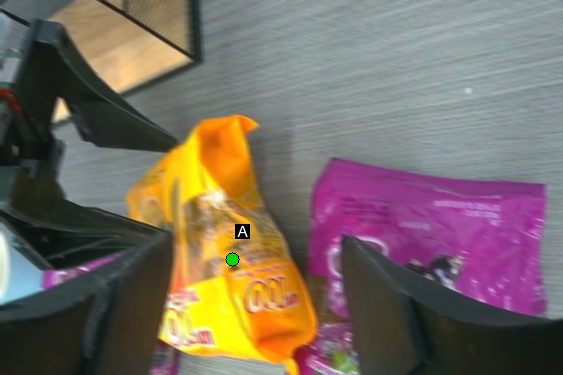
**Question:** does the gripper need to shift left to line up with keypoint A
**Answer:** Yep.

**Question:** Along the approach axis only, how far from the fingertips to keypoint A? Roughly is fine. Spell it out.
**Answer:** Three centimetres.

